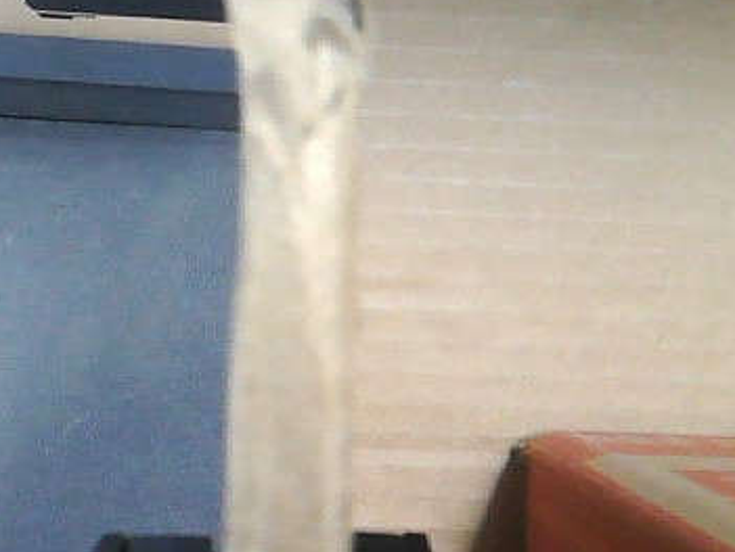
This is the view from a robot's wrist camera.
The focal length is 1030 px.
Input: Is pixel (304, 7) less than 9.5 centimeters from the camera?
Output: Yes.
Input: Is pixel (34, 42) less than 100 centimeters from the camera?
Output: Yes.
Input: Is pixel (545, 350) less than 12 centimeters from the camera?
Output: No.
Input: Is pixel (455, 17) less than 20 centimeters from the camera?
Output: No.
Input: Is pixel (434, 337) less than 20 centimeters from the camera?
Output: No.
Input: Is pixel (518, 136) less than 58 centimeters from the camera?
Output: Yes.
